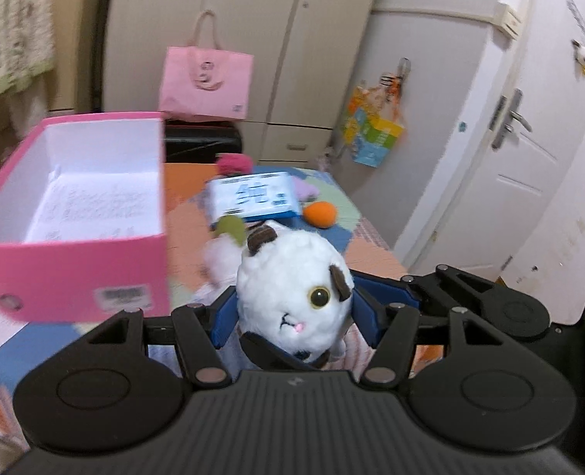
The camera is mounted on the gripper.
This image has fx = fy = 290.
**Question:** What's the length of the vector from the pink bag at x=207, y=83 to the red pompom at x=234, y=164? Round it.
**Answer:** 64cm

**Question:** Check whether the distance from the camera to the patchwork tablecloth at x=367, y=252 exceeds 79cm.
**Answer:** no

**Question:** From where the camera is, is the door at x=522, y=160 the more distant one compared to the orange soft toy at x=320, y=214?
**Answer:** yes

**Question:** When you look at this picture and think about how far things are from the camera, which would you say is nearer, the surface at x=317, y=262 or the pink bag at x=207, y=83?
**Answer:** the surface at x=317, y=262

**Question:** Compute the depth of the white plush cat at x=290, y=291 in camera coordinates. Round it.
**Answer:** 12cm

**Question:** For this image, determine the depth of the open pink box at x=73, y=256. Round it.
**Answer:** 17cm

**Question:** Camera-to-red pompom at x=234, y=164 range? Round it.
**Answer:** 42cm

